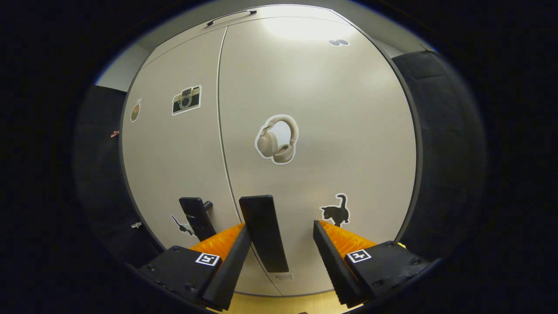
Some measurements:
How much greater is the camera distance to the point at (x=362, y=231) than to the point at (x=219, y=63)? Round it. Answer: approximately 2cm
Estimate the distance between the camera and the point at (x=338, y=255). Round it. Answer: approximately 7cm
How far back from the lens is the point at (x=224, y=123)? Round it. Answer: approximately 14cm
